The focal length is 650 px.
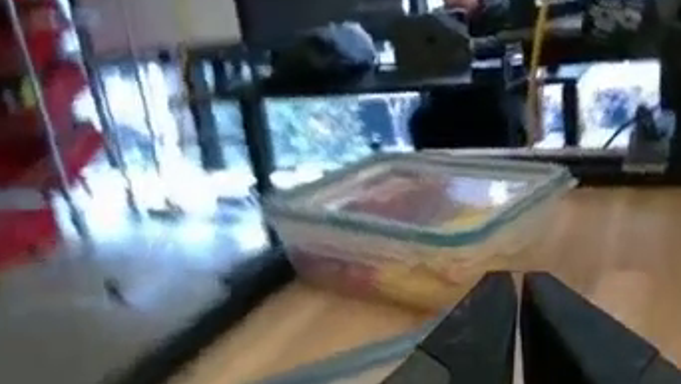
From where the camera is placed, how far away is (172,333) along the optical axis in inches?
19.58

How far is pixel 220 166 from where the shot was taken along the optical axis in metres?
3.70

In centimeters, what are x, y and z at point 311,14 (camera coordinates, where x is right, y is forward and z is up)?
(-14.2, 360.9, 97.0)

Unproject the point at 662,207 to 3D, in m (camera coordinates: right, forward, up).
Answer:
(0.326, 0.610, -0.016)

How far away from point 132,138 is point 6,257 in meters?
0.86

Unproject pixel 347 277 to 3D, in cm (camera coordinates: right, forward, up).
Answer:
(0.8, 55.7, -7.3)

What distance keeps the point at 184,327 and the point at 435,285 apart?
189 mm

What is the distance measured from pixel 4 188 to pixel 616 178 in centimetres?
377.8

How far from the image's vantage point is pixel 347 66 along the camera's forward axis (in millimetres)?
2908

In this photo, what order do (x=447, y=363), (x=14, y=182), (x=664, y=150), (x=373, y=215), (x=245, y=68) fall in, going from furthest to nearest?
(x=14, y=182), (x=245, y=68), (x=664, y=150), (x=373, y=215), (x=447, y=363)

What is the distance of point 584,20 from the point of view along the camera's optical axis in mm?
580

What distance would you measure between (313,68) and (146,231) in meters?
1.38

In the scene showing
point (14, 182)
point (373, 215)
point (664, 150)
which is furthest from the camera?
point (14, 182)

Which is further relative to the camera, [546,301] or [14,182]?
[14,182]

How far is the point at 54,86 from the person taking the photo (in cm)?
377.9

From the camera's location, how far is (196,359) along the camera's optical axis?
0.49 meters

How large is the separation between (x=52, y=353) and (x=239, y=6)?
80.65 inches

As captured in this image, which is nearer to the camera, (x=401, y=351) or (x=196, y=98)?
(x=401, y=351)

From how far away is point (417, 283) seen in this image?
0.50 m

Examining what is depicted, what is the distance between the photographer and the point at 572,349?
0.07 meters

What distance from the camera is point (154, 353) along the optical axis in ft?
1.56

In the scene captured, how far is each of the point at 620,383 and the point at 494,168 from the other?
1.827ft
